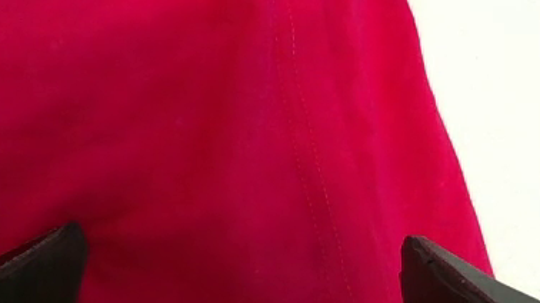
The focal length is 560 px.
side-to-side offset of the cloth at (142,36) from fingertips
1.1 in to the left
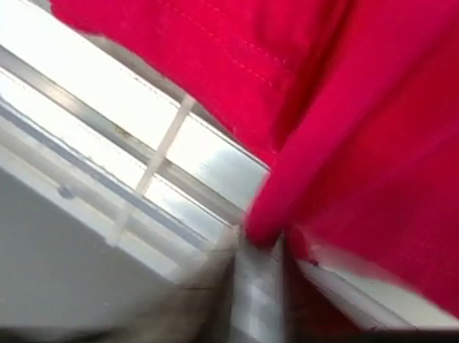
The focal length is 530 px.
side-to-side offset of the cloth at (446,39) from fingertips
1.7 in to the right
